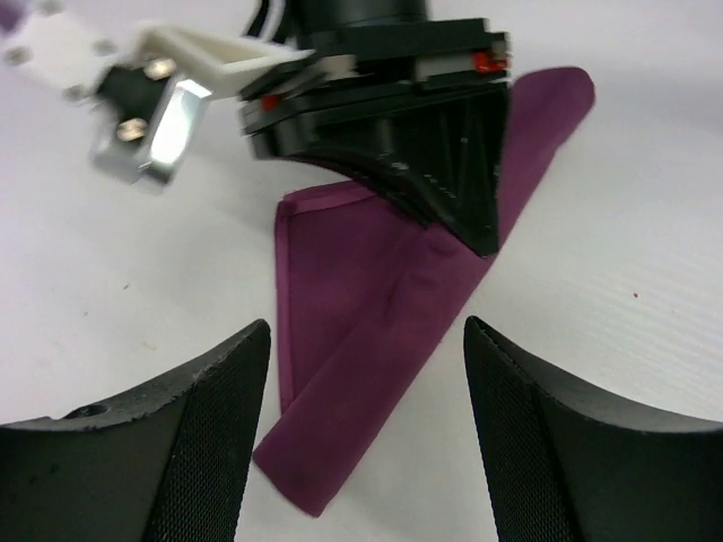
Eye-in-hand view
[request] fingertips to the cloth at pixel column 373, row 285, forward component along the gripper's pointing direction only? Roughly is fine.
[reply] I'd say 0.07 metres.
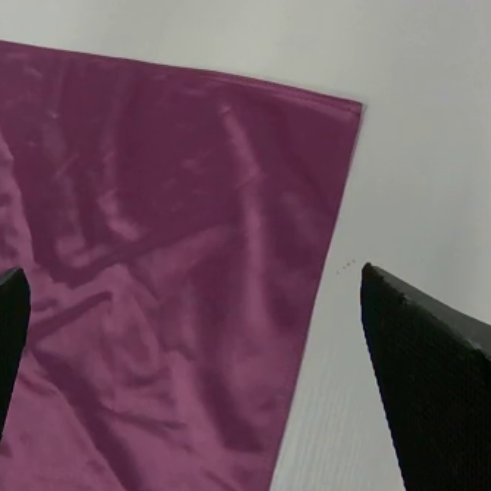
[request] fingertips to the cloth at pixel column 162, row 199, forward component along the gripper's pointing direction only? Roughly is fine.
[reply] I'd say 0.19 metres.
